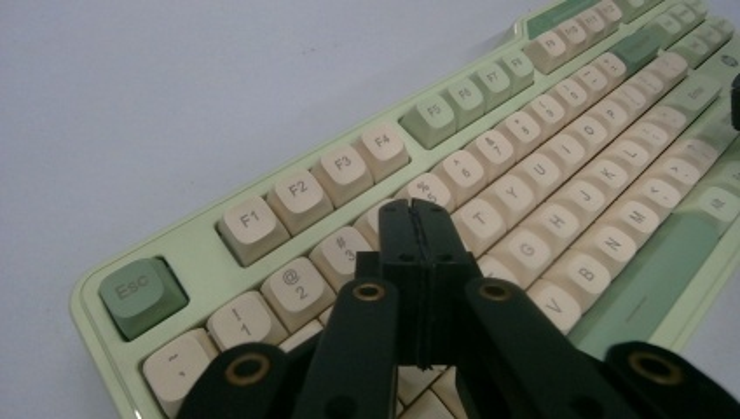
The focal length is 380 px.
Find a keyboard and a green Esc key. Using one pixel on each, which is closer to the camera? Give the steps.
Keyboard: pixel (569, 144), depth ≈ 16.3 cm
Green Esc key: pixel (142, 294), depth ≈ 10.8 cm
Comparison: 10.8 < 16.3
Answer: green Esc key
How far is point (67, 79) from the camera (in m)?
0.20
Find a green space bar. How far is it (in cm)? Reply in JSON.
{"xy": [623, 318], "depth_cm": 12.5}
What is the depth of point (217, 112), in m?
0.20
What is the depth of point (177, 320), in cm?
11.3
